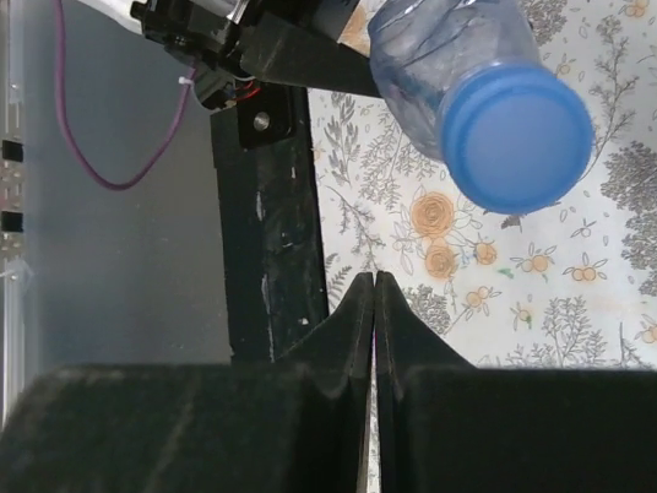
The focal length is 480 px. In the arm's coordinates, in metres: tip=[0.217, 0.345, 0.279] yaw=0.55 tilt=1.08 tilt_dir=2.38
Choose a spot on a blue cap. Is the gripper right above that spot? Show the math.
Blue cap: pixel (517, 135)
Going straight down, the gripper lands at: (519, 289)
Gap right in the picture ≈ 0.049 m
Gap up in the picture ≈ 0.031 m
Picture right, in the arm's axes = (cos(yaw), sin(yaw)) = (cos(0.55), sin(0.55)) = (0.853, 0.523)
Picture up, in the arm's axes = (-sin(yaw), cos(yaw)) = (-0.523, 0.853)
Move = gap right × picture right + gap up × picture up = 0.049 × (0.853, 0.523) + 0.031 × (-0.523, 0.853) = (0.026, 0.052) m
Target = tip + move = (0.217, 0.345) + (0.026, 0.052) = (0.243, 0.397) m
Distance to move = √(0.026² + 0.052²) = 0.058 m
Lined up (within 0.02 m)? 0.058 ≥ 0.02, so no
